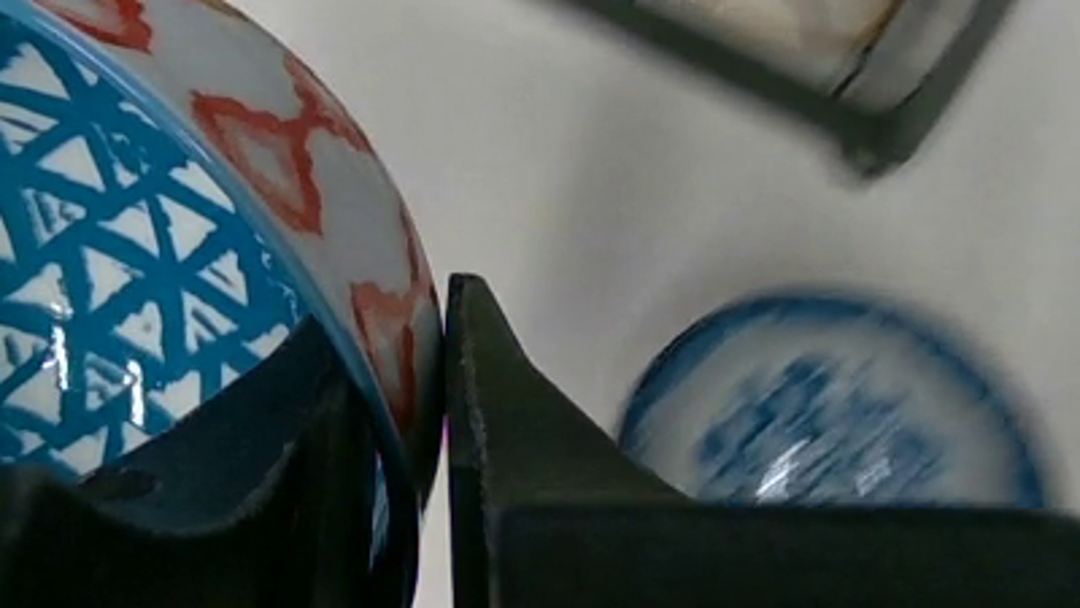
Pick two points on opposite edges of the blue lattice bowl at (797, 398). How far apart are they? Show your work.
True size ≈ 10.1 cm
Opposite edges: (636, 393), (1014, 401)
Size in the image = √((1014 − 636)² + (401 − 393)²) = 378 px
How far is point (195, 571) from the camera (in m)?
0.05
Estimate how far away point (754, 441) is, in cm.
33.6
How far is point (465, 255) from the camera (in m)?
0.43
